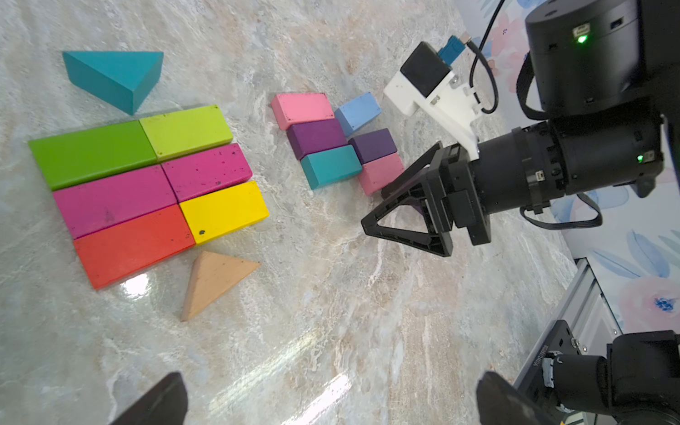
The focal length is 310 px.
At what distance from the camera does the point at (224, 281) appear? The point at (224, 281) sits about 199 mm away.
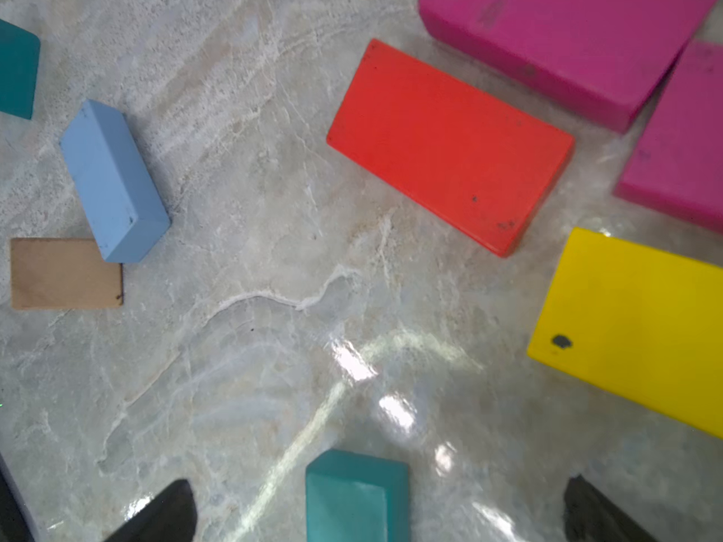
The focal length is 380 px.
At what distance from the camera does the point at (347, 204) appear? The point at (347, 204) sits about 127 mm away.
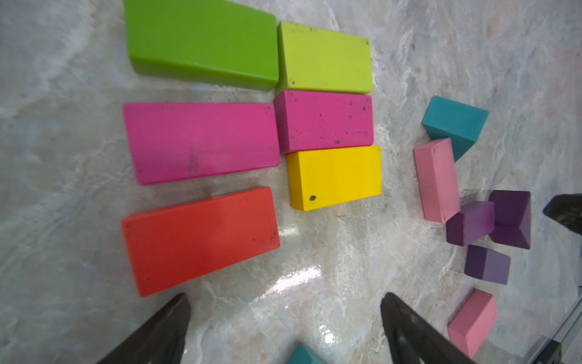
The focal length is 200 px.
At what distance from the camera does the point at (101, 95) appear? The point at (101, 95) sits about 82 mm away.
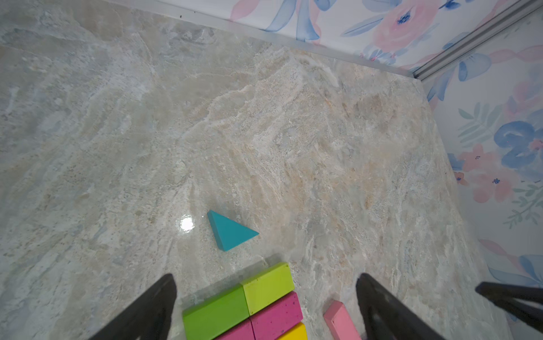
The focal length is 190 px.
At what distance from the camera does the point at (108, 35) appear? The point at (108, 35) sits about 216 mm away.
